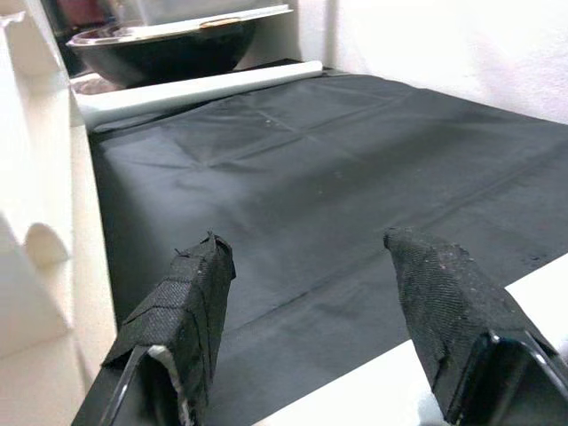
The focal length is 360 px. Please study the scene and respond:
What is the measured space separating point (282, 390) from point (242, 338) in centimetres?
4.1

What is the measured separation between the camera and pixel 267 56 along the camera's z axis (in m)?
0.87

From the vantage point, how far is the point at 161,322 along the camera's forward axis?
0.06 m

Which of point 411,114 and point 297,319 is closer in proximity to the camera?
point 297,319

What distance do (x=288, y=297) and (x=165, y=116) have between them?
1.431 ft

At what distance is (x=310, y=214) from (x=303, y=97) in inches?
13.28

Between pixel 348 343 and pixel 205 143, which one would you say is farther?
pixel 205 143

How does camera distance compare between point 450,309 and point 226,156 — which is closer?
point 450,309

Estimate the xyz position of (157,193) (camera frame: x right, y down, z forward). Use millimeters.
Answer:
(-137, -20, 382)

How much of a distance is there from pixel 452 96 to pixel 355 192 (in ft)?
1.02

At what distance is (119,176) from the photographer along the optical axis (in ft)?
1.38

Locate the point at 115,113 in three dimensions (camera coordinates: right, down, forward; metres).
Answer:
(-0.265, -0.154, 0.556)

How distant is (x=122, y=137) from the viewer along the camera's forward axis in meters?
0.51

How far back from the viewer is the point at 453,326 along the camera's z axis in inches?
2.72

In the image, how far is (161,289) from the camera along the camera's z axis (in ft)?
0.23

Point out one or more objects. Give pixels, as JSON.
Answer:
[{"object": "black bowl", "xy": [160, 53]}, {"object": "leg", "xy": [373, 390]}]

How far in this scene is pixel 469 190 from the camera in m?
0.33

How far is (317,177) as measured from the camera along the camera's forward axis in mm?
381
